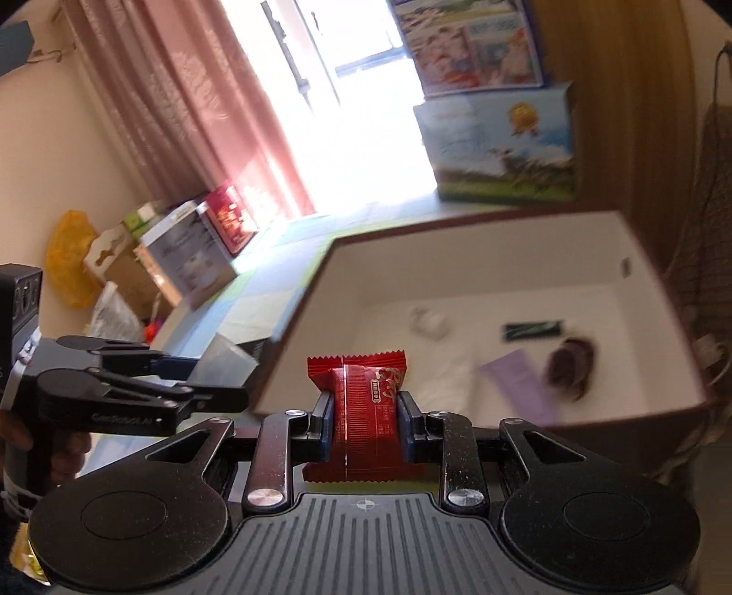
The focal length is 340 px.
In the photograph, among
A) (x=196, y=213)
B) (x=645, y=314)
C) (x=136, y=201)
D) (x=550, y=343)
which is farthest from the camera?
(x=136, y=201)

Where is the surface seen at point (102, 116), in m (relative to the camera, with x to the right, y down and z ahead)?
(-1.607, -1.229, 1.352)

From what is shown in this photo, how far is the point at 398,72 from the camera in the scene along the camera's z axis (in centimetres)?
127.9

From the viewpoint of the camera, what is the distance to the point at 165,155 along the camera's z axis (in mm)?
1551

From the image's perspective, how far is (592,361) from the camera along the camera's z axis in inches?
9.91

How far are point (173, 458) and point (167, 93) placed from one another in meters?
1.826

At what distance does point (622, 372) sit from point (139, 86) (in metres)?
2.116

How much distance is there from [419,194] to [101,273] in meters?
1.412

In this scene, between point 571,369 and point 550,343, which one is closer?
point 571,369

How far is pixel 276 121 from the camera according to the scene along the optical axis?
1300 millimetres

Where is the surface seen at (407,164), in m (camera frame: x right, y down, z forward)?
(0.221, -0.775, 1.624)

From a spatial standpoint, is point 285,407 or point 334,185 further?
point 334,185

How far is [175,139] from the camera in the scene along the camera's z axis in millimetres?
1422

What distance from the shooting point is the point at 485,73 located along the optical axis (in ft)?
1.320

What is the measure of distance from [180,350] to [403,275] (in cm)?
43.9

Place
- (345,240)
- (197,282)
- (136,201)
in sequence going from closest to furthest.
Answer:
(345,240) < (197,282) < (136,201)

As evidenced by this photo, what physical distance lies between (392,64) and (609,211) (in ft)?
4.731

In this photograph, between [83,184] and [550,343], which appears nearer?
[550,343]

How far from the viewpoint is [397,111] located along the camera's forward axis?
1426mm

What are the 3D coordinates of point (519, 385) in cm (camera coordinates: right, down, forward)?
(14.1, 6.3, 28.6)

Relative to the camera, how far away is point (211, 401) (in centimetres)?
22.3

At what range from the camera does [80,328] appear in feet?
4.435

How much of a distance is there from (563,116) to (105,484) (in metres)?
0.546
